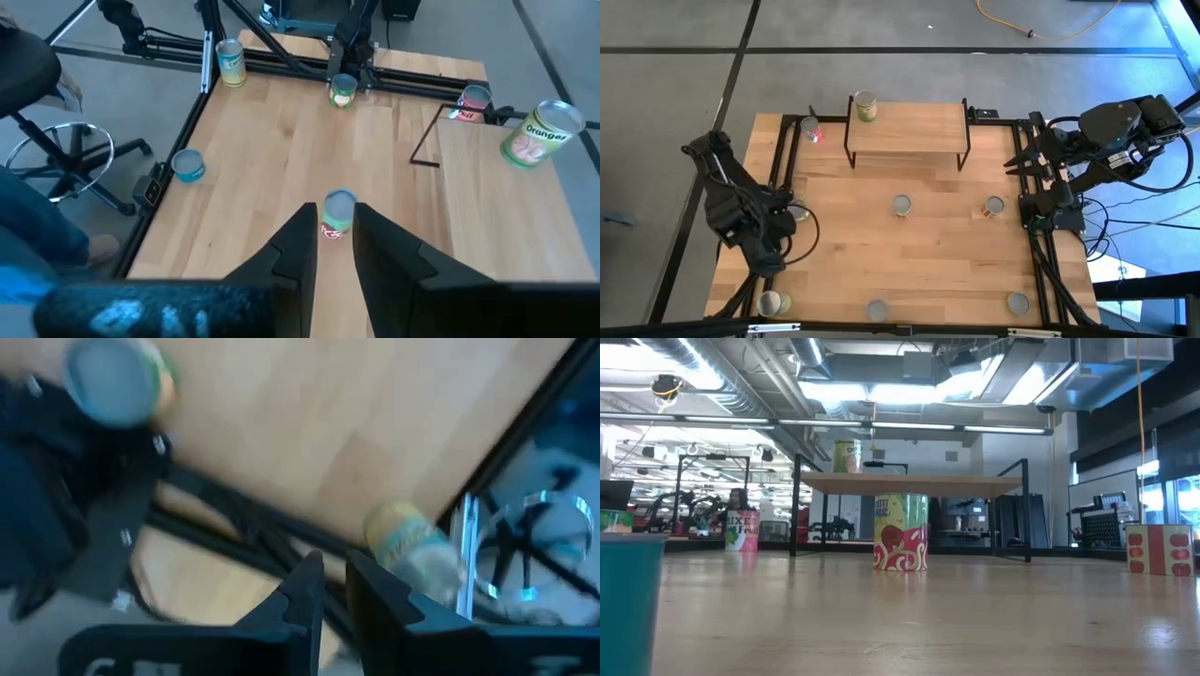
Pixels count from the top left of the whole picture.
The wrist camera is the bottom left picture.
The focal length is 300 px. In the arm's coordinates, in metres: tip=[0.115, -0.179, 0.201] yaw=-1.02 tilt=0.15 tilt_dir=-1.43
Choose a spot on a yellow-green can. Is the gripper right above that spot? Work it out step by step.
Yellow-green can: pixel (413, 547)
Going straight down, the gripper lands at: (283, 445)
Offset right in the picture ≈ 0.099 m
Offset up in the picture ≈ -0.069 m
Picture right, in the arm's axes = (cos(yaw), sin(yaw)) = (cos(-1.02), sin(-1.02)) = (0.523, -0.852)
Picture up, in the arm's axes = (-sin(yaw), cos(yaw)) = (0.852, 0.523)
Move = offset right * picture right + offset up * picture up = 0.099 * (0.523, -0.852) + (-0.069) * (0.852, 0.523) = (-0.007, -0.120) m
Goal = tip + move = (0.115, -0.179) + (-0.007, -0.120) = (0.108, -0.299) m
Length of the move = sqrt((-0.007)^2 + (-0.120)^2) = 0.120 m
Lined up (within 0.02 m)? 0.120 >= 0.02, so no
